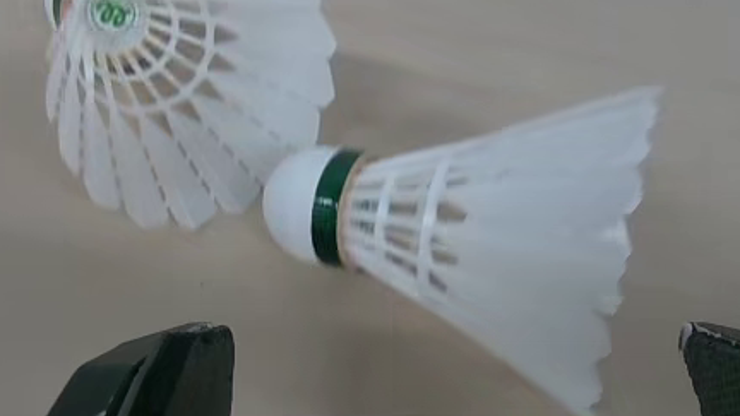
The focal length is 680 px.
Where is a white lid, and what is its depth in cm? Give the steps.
Position in the image: (292, 187)
Opposite edges: (286, 250), (305, 151)
Apparent size = sqrt((305 - 286)^2 + (250 - 151)^2) = 101 px
Physical size ≈ 2.1 cm
Distance from the camera = focal length * physical size / apparent size = 680 * 2.1 / 101 = 14.1 cm
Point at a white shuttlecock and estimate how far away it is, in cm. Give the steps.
Position in the image: (192, 47)
Opposite edges: (50, 115), (333, 37)
Apparent size = sqrt((333 - 50)^2 + (115 - 37)^2) = 294 px
Physical size ≈ 7.2 cm
Distance from the camera = focal length * physical size / apparent size = 680 * 7.2 / 294 = 16.7 cm
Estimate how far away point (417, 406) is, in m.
0.131
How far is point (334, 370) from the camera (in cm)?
13.5
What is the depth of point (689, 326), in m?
0.101
